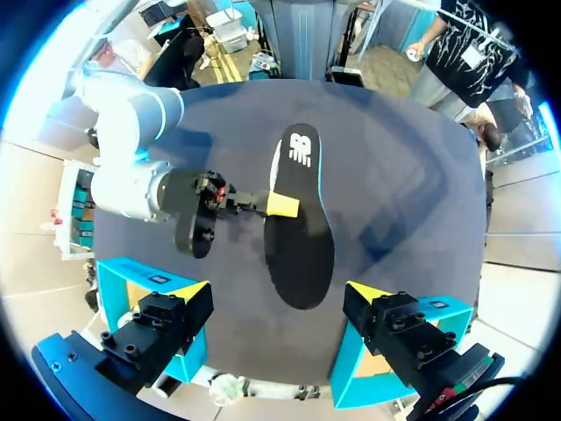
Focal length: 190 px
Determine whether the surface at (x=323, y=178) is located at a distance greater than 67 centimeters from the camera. No
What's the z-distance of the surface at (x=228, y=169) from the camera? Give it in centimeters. I'd estimate 47.5 centimeters.
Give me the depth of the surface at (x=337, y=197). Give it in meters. 0.441 meters or so.
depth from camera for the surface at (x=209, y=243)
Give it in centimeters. Estimated at 23.8 centimeters.
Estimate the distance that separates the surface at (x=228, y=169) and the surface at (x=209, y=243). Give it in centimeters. It comes to 29.0 centimeters.
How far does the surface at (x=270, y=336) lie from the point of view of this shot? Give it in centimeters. Somewhere near 43.2 centimeters.
